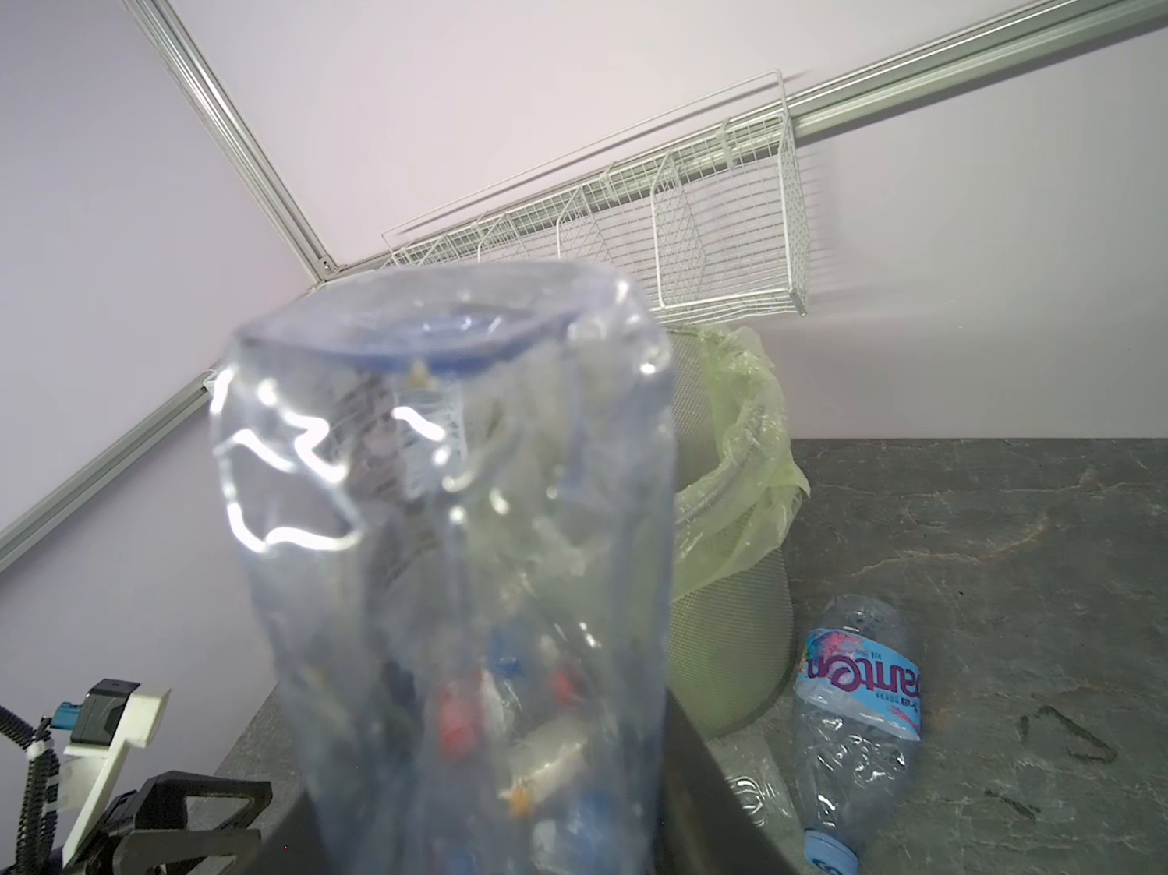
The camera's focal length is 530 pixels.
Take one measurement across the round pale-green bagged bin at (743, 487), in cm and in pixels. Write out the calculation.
Real size ≈ 33.4 cm
Edge pixels: (737, 727), (739, 328)
Size in the image = sqrt((739 - 737)^2 + (727 - 328)^2) = 399 px
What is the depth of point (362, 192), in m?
0.79
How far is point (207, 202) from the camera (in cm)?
81.0
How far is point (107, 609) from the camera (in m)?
0.68
